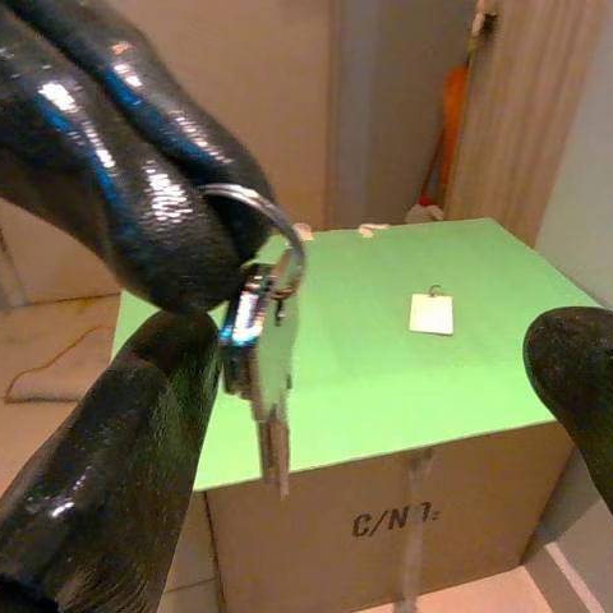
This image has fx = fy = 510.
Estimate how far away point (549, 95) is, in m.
0.86
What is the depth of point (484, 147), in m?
1.05
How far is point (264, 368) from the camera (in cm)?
8.6
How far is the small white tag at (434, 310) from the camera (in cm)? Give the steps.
True size ≈ 5.4 cm
Endpoints: (410, 310), (452, 310)
Size in pixels = 452 - 410 = 42 px
Depth = focal length · true size / size in pixels = 510 · 5.4 / 42 = 65.6 cm
